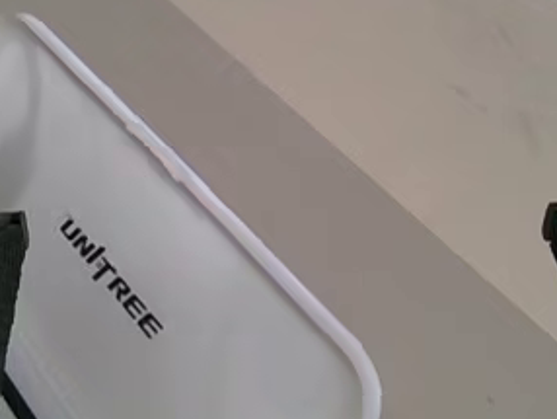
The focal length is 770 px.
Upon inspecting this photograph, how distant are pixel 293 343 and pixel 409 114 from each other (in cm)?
29.7

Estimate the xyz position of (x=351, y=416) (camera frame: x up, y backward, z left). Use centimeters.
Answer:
(-5.2, -19.6, -1.8)

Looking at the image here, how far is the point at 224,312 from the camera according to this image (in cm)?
21.9

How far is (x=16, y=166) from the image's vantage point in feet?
0.873

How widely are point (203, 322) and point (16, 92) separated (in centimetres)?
11.3

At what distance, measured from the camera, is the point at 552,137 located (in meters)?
0.497

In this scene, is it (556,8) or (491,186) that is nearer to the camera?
(491,186)

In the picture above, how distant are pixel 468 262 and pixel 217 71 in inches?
7.40

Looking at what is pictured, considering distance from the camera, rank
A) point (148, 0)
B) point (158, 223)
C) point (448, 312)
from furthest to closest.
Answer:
point (148, 0), point (448, 312), point (158, 223)

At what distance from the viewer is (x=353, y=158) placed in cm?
42.5

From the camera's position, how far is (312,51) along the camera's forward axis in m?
0.507

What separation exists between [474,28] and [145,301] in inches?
17.78

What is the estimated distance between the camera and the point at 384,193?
0.407m

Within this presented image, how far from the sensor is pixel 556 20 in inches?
25.92

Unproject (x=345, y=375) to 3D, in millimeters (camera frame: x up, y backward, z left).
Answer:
(-42, -198, -17)

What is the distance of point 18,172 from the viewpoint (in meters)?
0.265

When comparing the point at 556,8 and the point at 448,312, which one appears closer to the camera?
the point at 448,312

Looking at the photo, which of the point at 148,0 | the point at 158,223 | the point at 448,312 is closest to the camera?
the point at 158,223

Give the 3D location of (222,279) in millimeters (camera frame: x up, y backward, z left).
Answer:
(-20, -220, 16)

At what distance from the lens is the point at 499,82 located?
1.771 feet

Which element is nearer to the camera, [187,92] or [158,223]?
[158,223]

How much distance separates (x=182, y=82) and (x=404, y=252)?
16.5cm

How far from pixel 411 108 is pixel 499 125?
5.8cm
